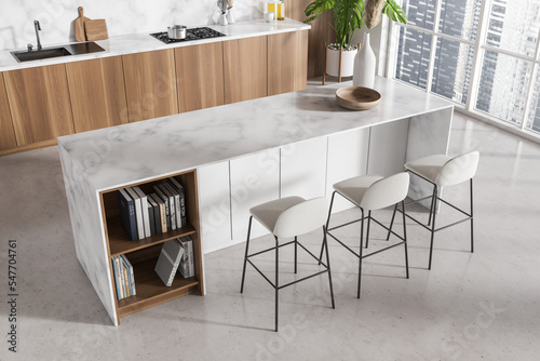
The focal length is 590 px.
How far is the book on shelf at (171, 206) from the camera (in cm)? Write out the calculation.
Edges: (162, 183), (176, 227)
Actual size ~ 29.1 cm
Size in pixels = sqrt((176 - 162)**2 + (227 - 183)**2) = 46 px
Depth = focal length * actual size / size in pixels = 590 * 29.1 / 46 = 373.2 cm
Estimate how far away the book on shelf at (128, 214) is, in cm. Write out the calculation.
Edges: (124, 190), (131, 240)
Actual size ~ 31.0 cm
Size in pixels = sqrt((131 - 124)**2 + (240 - 190)**2) = 50 px
Depth = focal length * actual size / size in pixels = 590 * 31.0 / 50 = 365.8 cm
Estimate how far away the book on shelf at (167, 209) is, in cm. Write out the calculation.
Edges: (155, 185), (171, 230)
Actual size ~ 29.4 cm
Size in pixels = sqrt((171 - 155)**2 + (230 - 185)**2) = 48 px
Depth = focal length * actual size / size in pixels = 590 * 29.4 / 48 = 361.4 cm
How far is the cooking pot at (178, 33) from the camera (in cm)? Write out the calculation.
Edges: (167, 32), (186, 32)
Actual size ~ 20.9 cm
Size in pixels = 186 - 167 = 19 px
Depth = focal length * actual size / size in pixels = 590 * 20.9 / 19 = 649.0 cm
